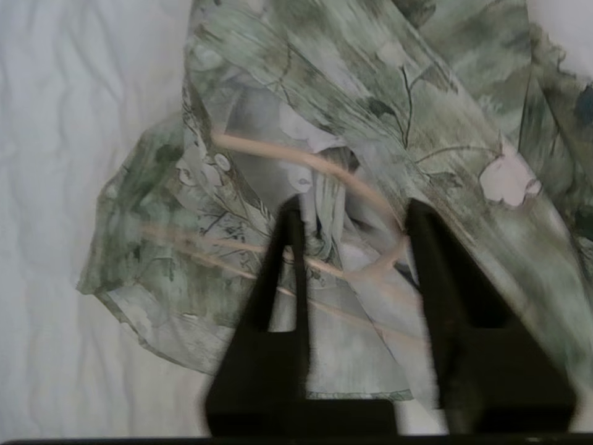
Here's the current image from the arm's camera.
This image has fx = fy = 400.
- Tell me the distance from the viewpoint to the point at x=68, y=324. Answer in cm. Use a full sentence.
- The estimated depth of the point at x=68, y=324 from the camera is 43.1 centimetres.
- Which is closer to the camera if you compare the point at x=70, y=188 and the point at x=0, y=335? Use a full sentence.
- Of the point at x=70, y=188 and the point at x=0, y=335, the lower depth value goes to the point at x=70, y=188.
- Report the depth value at the point at x=480, y=78. Answer in cm. Use a full sentence.
- The point at x=480, y=78 appears at a camera distance of 20.8 centimetres.
